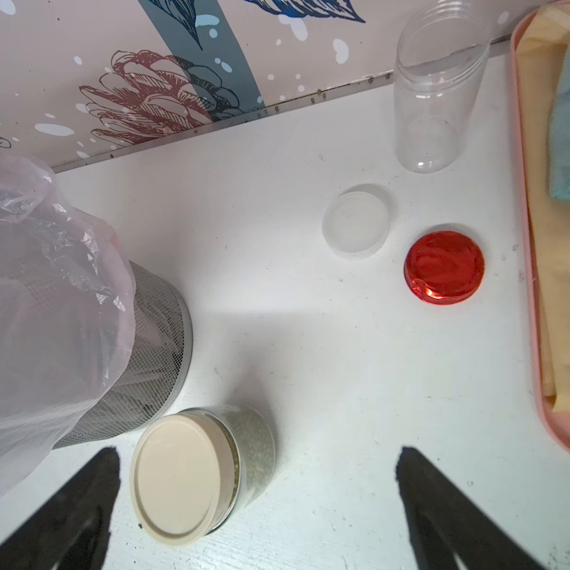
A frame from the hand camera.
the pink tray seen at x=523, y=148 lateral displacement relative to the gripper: Right 9.5in.
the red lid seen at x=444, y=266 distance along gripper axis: 8.0in.
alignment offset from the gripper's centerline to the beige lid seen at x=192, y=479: Left 1.8in; down 5.1in.
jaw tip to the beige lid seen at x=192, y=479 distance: 6.3in.
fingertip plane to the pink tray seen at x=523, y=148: 9.9in.
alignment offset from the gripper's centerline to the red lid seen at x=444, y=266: Right 6.7in; down 1.2in.
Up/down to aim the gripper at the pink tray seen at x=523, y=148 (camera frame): Up.
